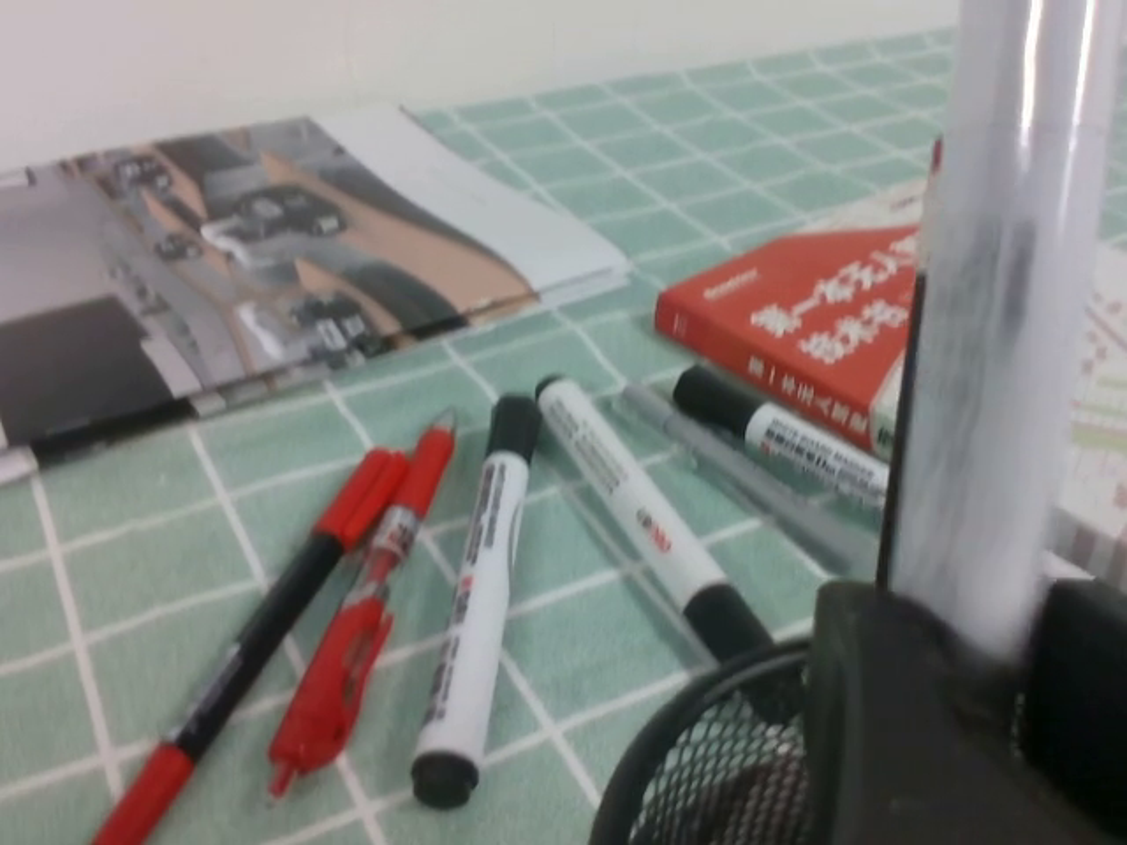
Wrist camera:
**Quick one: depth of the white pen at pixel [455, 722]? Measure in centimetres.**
24.5

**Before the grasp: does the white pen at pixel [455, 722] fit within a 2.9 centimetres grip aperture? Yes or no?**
yes

